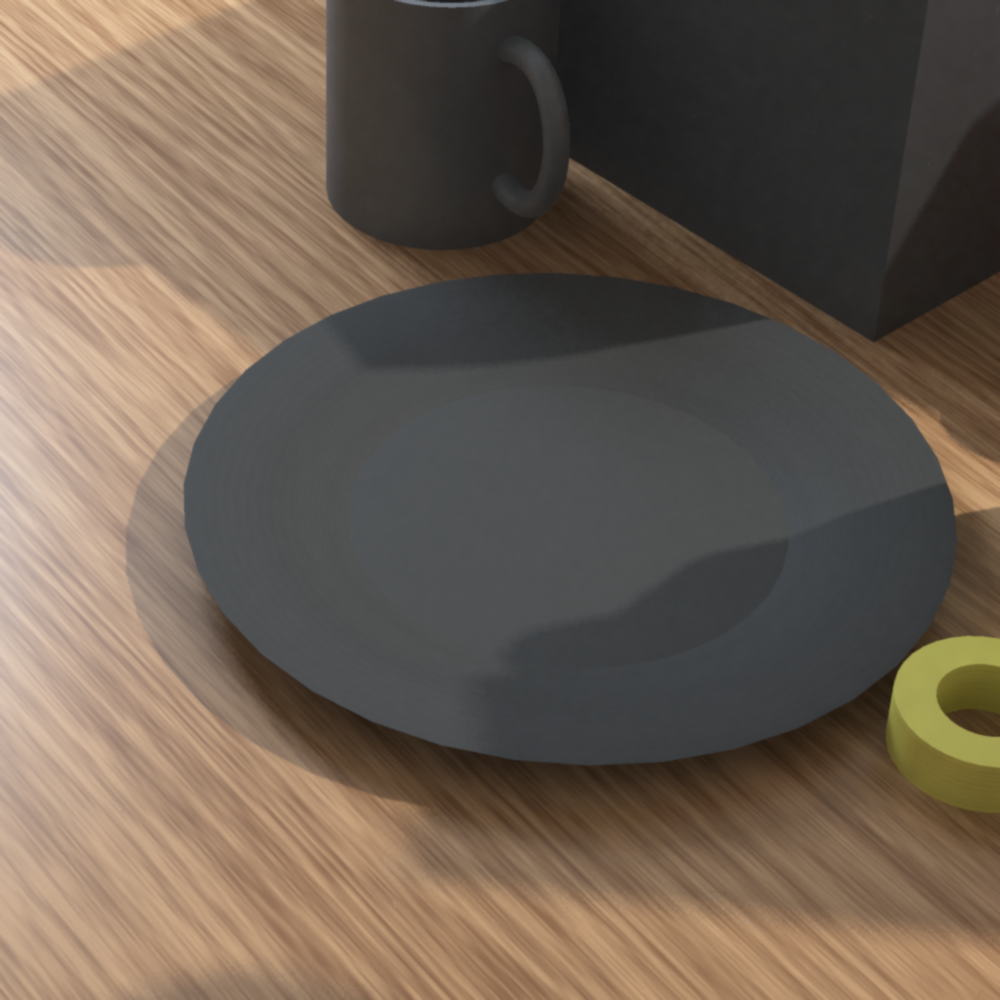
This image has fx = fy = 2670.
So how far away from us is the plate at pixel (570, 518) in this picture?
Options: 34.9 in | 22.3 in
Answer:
34.9 in
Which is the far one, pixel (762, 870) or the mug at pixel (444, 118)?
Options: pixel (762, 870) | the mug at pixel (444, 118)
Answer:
the mug at pixel (444, 118)
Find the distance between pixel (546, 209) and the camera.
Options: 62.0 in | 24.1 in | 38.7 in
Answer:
38.7 in
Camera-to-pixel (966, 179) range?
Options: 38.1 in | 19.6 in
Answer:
38.1 in
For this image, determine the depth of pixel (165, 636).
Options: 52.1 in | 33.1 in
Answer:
33.1 in
